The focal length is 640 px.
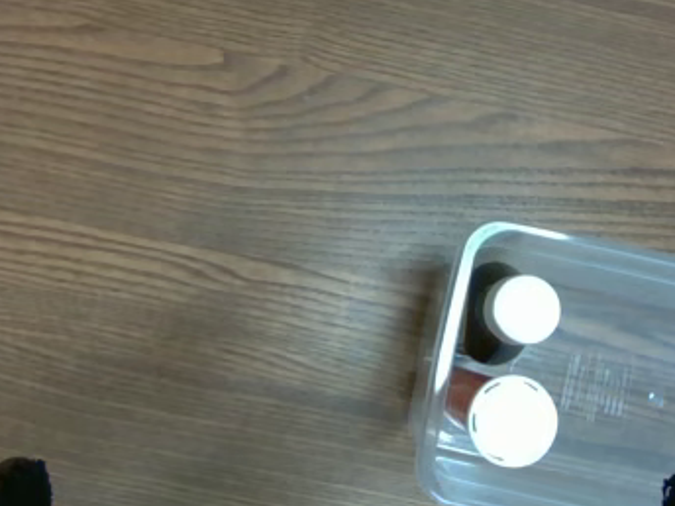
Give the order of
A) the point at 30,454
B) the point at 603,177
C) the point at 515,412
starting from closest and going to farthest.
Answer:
1. the point at 515,412
2. the point at 30,454
3. the point at 603,177

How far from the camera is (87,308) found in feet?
1.219

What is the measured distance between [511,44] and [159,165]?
0.232 meters

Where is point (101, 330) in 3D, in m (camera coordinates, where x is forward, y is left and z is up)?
(0.371, 0.137, -0.045)

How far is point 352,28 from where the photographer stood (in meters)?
0.401

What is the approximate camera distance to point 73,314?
37.1 centimetres

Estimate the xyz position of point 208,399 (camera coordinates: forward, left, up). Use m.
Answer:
(0.370, 0.075, -0.085)

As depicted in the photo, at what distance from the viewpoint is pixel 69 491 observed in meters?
0.359

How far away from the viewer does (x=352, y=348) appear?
378 mm

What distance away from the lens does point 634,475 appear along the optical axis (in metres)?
0.379

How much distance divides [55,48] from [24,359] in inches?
7.33

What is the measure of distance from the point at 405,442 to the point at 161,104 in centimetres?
24.9

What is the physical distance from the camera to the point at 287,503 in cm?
36.5

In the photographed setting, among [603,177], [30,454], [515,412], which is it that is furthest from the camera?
[603,177]

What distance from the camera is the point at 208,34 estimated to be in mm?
395

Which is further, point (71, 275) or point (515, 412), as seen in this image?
point (71, 275)

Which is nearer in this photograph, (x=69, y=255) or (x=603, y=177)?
(x=69, y=255)

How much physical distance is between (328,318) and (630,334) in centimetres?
18.8

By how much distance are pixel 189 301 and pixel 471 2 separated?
257mm

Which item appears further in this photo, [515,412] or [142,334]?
[142,334]

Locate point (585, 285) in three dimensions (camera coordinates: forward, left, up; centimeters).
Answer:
(37.9, -14.9, -2.0)

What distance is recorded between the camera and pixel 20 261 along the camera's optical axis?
0.372m

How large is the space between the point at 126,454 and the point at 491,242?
0.236 metres
